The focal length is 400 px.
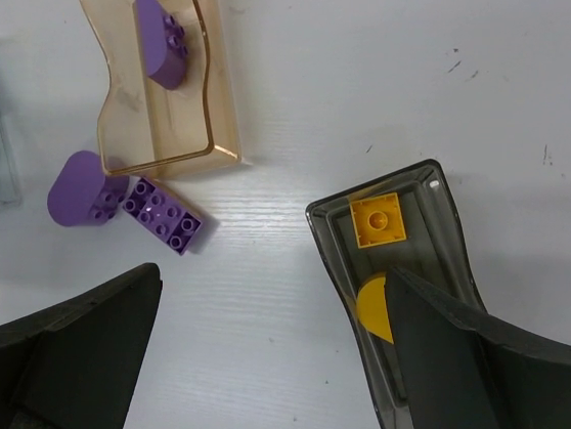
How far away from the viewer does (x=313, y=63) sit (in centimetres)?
30.2

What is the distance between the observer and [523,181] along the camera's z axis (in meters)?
0.270

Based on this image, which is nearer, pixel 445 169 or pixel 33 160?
pixel 445 169

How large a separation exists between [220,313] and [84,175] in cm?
14.9

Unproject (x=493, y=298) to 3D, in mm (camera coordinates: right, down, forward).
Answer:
(143, 58, 272)

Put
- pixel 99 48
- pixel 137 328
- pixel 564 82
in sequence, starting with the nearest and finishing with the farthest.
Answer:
pixel 137 328 → pixel 564 82 → pixel 99 48

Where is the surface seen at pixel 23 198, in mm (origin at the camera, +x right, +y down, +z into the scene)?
(-234, -15, 356)

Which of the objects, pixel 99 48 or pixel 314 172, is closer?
pixel 314 172

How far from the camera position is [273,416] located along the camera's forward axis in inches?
11.93

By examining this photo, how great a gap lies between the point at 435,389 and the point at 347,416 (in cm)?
22.1

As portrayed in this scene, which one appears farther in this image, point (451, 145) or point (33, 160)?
point (33, 160)

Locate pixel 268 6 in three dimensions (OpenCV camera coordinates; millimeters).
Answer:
(-13, -160, 311)

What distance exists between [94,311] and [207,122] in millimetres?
172

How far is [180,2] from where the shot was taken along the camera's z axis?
1.070 feet

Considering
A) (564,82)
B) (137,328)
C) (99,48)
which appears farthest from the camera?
(99,48)

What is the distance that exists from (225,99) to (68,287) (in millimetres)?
210

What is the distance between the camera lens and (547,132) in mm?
267

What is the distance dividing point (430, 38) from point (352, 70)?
0.190ft

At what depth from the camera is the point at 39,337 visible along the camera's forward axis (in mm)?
80

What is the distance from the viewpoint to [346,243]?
0.961 ft

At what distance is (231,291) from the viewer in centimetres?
31.2

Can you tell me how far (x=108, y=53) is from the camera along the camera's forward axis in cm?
29.2

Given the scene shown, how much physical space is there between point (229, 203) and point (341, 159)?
0.302 ft
